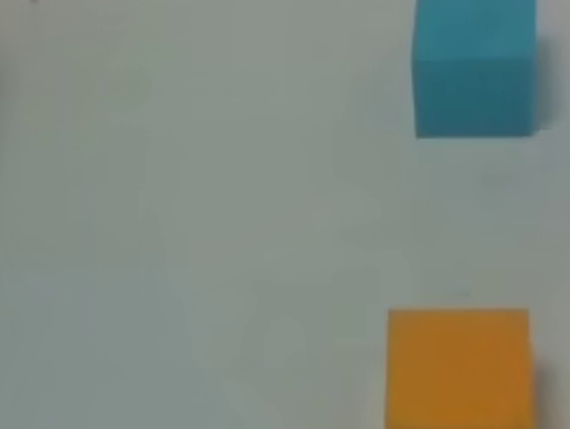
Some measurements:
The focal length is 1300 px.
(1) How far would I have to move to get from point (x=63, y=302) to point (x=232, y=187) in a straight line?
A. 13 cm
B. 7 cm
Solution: B
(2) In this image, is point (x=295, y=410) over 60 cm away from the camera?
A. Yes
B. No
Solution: B
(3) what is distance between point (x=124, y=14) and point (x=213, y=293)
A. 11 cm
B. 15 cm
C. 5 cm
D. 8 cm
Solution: B
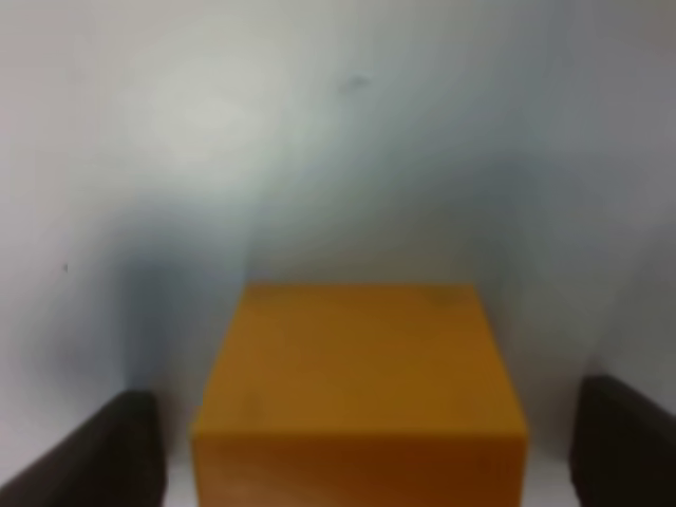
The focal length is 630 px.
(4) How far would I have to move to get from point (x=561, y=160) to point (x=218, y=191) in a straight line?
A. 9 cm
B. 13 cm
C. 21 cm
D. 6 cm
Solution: D
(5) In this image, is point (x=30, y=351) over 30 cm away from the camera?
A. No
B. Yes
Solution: A
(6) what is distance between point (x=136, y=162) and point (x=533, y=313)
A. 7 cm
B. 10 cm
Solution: A
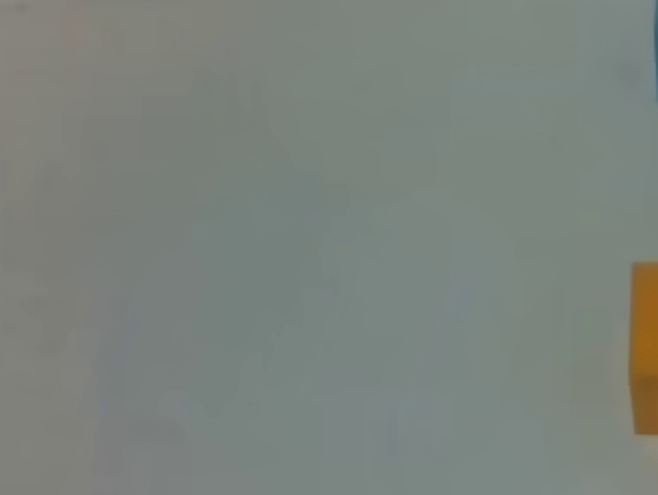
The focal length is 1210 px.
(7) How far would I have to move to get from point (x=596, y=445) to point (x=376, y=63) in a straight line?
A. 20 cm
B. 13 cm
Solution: A
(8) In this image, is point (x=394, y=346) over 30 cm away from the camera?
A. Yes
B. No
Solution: A
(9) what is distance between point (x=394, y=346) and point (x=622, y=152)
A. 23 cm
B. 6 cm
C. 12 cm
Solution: C
